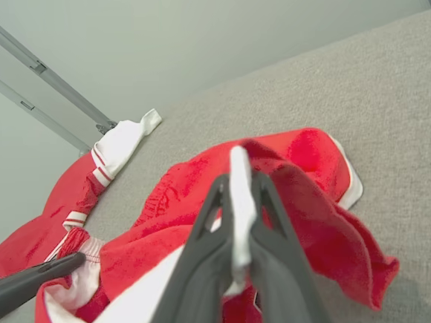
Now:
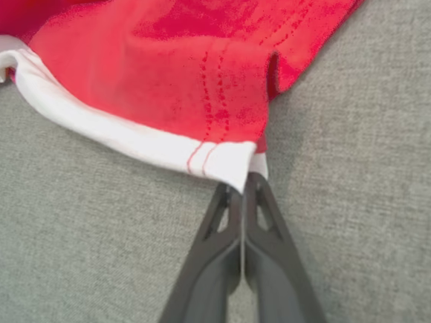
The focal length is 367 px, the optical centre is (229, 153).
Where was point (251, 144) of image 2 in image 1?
out of view
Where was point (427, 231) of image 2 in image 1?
out of view
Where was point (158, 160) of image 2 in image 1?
out of view
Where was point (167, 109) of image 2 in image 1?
out of view
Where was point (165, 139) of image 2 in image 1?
out of view
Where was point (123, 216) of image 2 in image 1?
out of view
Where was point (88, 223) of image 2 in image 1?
out of view
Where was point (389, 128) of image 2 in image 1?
out of view
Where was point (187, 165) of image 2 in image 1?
out of view
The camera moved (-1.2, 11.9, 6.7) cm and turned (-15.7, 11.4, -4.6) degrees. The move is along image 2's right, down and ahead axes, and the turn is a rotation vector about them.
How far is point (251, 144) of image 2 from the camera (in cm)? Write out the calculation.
Match in image 1: out of view, so can't triangulate
Depth by eye ≈ 10.4 cm
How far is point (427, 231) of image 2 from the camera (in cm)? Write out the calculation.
Match in image 1: out of view, so can't triangulate
Depth by eye ≈ 8.7 cm
